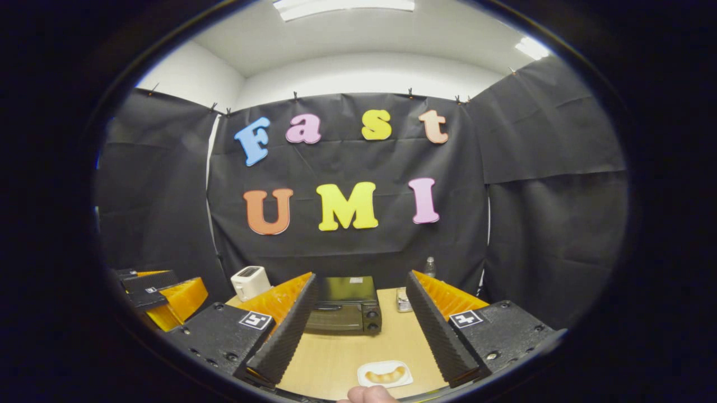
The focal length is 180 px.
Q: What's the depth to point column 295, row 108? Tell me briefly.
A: 39.5 inches, roughly.
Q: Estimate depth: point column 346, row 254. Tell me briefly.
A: Somewhere near 41.2 inches.
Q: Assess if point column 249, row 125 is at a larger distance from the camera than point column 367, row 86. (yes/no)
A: No.
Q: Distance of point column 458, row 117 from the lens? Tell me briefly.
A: Depth: 42.6 inches.
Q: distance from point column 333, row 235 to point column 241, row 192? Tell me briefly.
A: Approximately 24.6 inches.
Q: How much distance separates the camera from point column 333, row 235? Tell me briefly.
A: I'd estimate 41.7 inches.
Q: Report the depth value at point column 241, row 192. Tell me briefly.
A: Depth: 34.7 inches.
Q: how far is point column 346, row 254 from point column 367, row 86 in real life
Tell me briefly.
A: They're about 56.0 inches apart.
